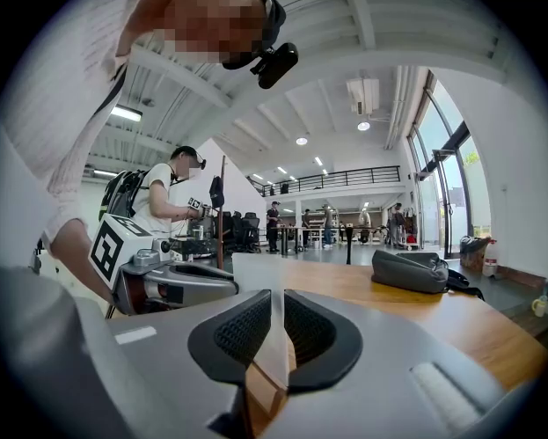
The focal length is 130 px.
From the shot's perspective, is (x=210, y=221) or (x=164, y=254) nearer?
(x=164, y=254)

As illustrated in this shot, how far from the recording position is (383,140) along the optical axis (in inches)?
170.97

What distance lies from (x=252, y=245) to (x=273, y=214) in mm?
1227

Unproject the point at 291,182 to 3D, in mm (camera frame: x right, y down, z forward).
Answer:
(973, -2062, 7214)

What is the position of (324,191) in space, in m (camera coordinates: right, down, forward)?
(2.404, -1.363, 6.081)

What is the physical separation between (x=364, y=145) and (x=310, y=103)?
3.08 m

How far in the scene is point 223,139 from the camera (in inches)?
203.67

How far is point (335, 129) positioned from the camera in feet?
15.97

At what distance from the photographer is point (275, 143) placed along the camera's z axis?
608.9 centimetres

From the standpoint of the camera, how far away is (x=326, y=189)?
6014mm

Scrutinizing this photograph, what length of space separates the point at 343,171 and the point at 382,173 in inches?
68.61

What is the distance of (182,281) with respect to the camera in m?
0.11

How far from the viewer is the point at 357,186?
17.170 feet

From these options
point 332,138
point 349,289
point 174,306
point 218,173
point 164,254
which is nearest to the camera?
point 174,306

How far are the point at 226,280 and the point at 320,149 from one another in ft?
22.13

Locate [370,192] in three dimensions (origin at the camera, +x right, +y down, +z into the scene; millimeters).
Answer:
(4185, -1208, 4942)

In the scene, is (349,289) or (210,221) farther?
(210,221)

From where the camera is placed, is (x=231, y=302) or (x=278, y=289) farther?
(x=278, y=289)

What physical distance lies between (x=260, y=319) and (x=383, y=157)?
7.21 meters

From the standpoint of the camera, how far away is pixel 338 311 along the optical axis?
61mm

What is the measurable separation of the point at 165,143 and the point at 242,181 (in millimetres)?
2612

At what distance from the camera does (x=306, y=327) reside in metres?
0.07

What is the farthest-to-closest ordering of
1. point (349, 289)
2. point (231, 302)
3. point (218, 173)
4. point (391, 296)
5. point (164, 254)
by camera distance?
point (218, 173) > point (349, 289) > point (391, 296) > point (164, 254) > point (231, 302)
